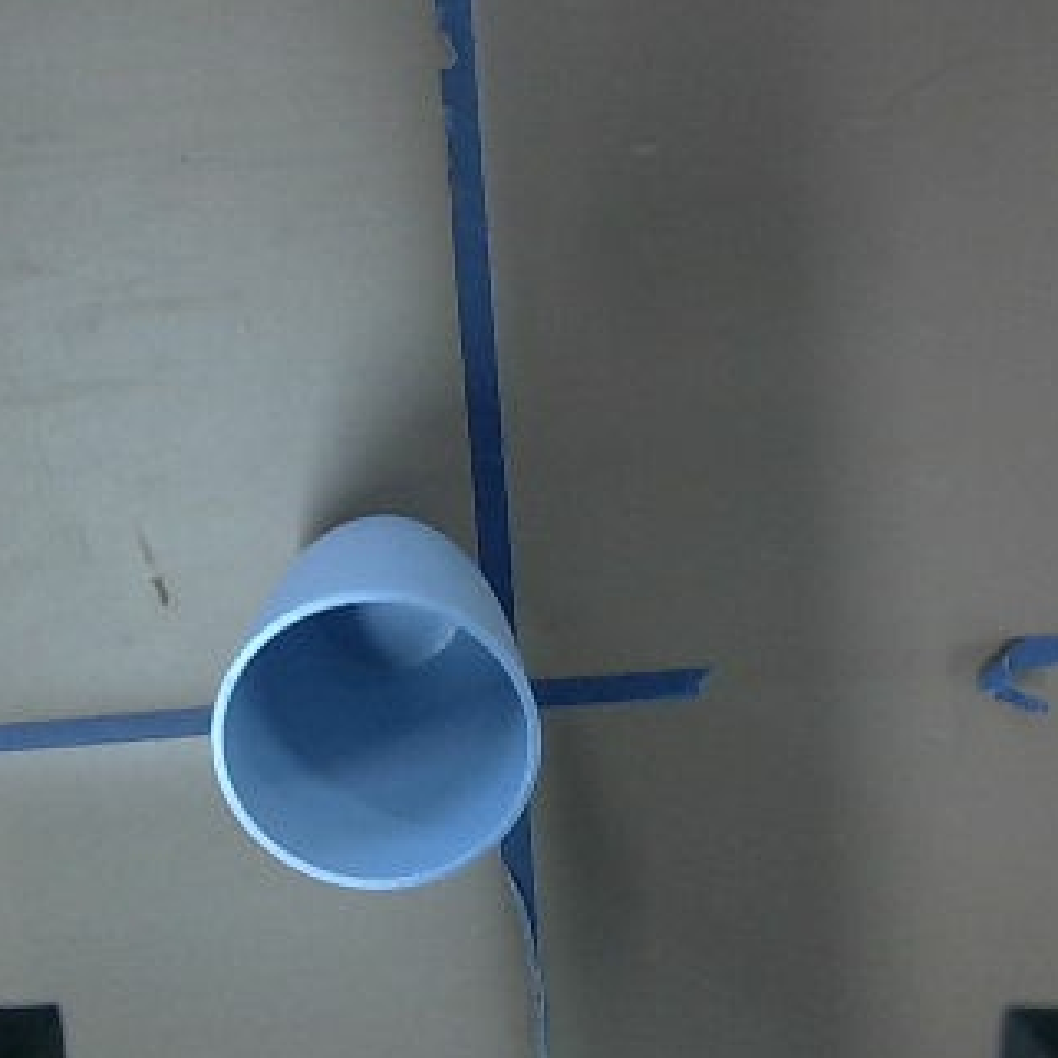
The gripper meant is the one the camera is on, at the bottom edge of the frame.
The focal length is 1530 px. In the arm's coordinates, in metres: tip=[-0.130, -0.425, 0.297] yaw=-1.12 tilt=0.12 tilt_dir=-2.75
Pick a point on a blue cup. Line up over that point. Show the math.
Blue cup: at (374, 730)
Where the gripper would land: (455, 452)
Error right in the picture ≈ -0.025 m
Error up in the picture ≈ -0.075 m
Picture right, in the arm's axes = (cos(yaw), sin(yaw)) = (cos(-1.12), sin(-1.12)) = (0.436, -0.900)
Picture up, in the arm's axes = (-sin(yaw), cos(yaw)) = (0.900, 0.436)
Move = error right × picture right + error up × picture up = -0.025 × (0.436, -0.900) + (-0.075) × (0.900, 0.436) = (-0.078, -0.010) m
Target = tip + move = (-0.130, -0.425) + (-0.078, -0.010) = (-0.208, -0.435) m
Length of the move = √((-0.078)² + (-0.010)²) = 0.079 m
Lined up before moving (within 0.02 m)? 0.079 ≥ 0.02, so no
